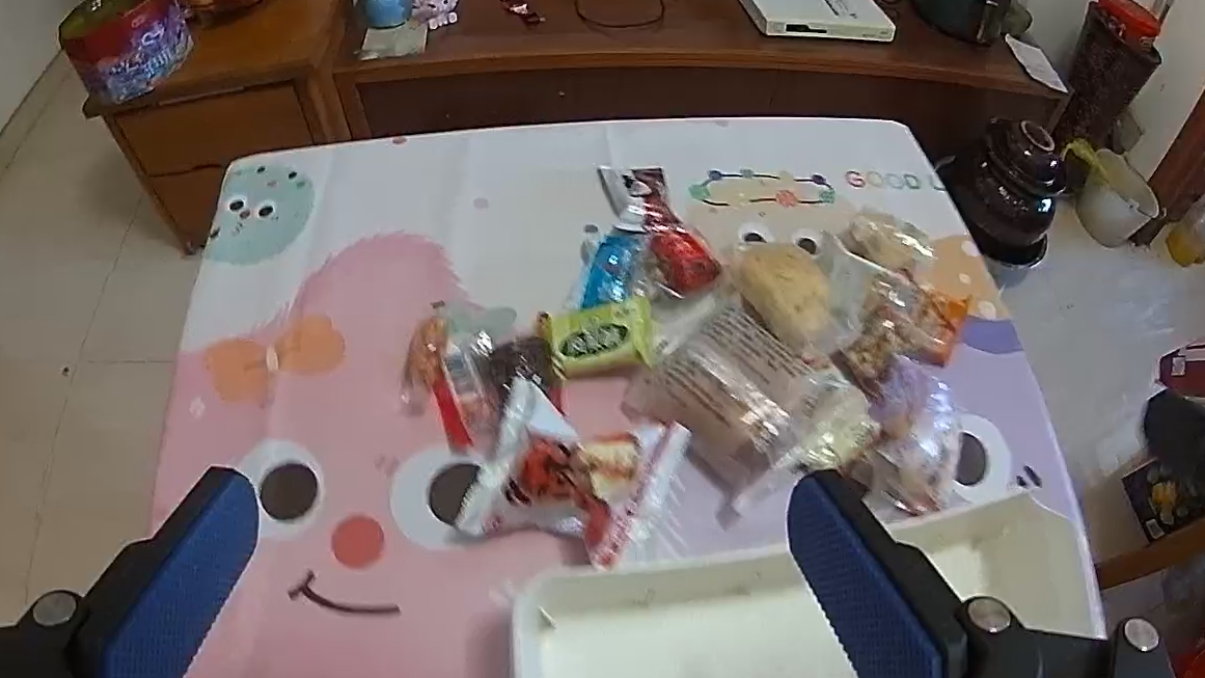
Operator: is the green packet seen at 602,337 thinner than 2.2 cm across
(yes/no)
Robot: no
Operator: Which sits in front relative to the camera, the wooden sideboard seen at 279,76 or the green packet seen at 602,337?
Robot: green packet
